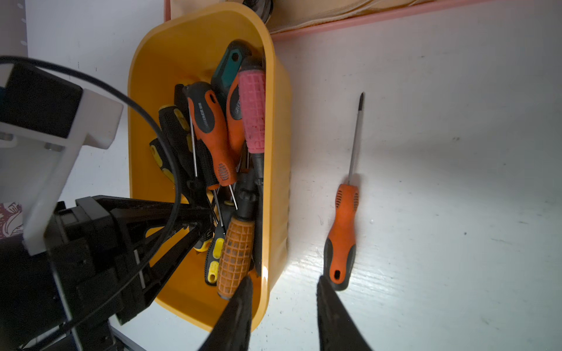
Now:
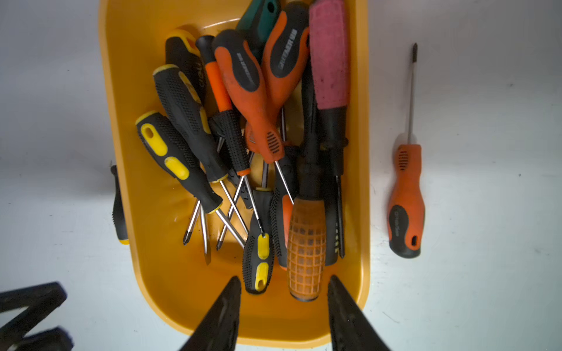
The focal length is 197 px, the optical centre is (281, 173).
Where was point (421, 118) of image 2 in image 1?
[365, 161]
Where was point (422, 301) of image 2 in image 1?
hidden
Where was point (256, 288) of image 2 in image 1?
[209, 280]
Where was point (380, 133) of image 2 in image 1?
[328, 170]
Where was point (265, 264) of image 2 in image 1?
[217, 263]
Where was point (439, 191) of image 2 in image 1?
[379, 234]
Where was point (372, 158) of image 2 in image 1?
[320, 191]
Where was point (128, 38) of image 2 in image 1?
[146, 88]
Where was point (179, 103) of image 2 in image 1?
[170, 134]
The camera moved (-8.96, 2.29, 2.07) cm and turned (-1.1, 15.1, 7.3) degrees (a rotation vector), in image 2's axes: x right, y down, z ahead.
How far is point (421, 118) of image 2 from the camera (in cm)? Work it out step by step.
In image 1: (365, 161)
Lens distortion: small
Corrected for the turn = (365, 161) rotated by (1.1, -15.1, -7.3) degrees = (307, 151)
Parallax in x = 307 - 421 = -114 px
Pixels from centre = 307 - 281 = 26 px
Depth = (focal length * move right - pixels from centre * move ahead) / parallax = (197 * (-8.96) - 26 * 2.07) / (-114) = (-1765.12 - 53.82) / (-114) = -1818.94 / (-114) = 16.0 cm
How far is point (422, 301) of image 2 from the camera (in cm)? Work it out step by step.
In image 1: hidden, so can't triangulate
Depth by eye ≈ 17.8 cm
